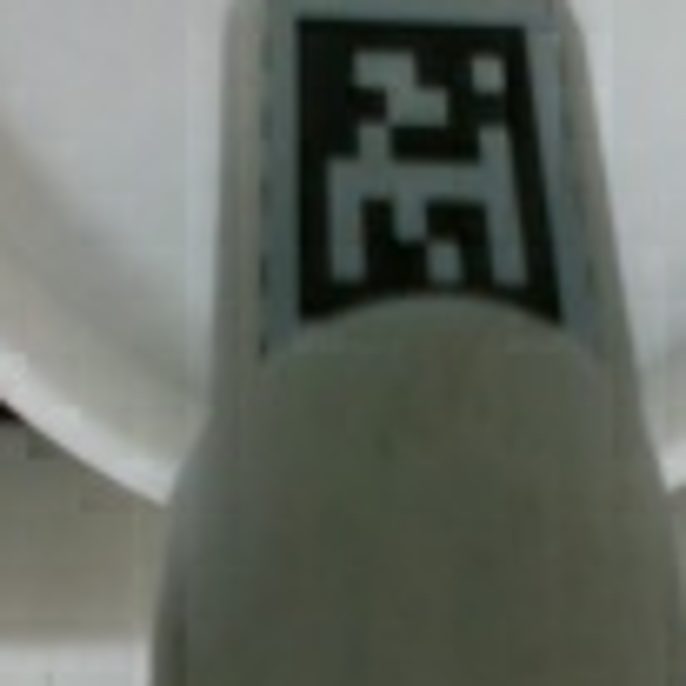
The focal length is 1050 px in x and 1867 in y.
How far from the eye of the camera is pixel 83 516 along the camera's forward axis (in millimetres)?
209

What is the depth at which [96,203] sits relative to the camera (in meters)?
0.17

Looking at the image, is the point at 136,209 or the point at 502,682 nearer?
the point at 502,682

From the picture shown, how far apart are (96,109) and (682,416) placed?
0.336ft

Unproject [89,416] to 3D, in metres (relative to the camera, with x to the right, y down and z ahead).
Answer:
(-0.043, 0.007, 0.177)

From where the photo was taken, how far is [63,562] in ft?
0.67

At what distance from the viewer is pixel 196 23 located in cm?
16.0

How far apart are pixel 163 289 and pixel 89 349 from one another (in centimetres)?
1.4

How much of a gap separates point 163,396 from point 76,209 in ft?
0.08

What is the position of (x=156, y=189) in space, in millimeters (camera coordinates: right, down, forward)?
(-31, -14, 174)

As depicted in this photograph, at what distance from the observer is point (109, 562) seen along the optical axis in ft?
0.68

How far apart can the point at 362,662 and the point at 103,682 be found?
0.14 m

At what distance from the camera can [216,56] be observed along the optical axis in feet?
0.53

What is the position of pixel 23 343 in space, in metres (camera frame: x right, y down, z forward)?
(-0.052, 0.000, 0.172)

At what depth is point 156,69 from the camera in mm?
164

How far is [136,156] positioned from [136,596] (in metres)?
0.06

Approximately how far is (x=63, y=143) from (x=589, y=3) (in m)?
0.08

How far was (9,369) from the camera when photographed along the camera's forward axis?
0.17 meters

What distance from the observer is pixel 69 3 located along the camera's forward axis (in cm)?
15.8
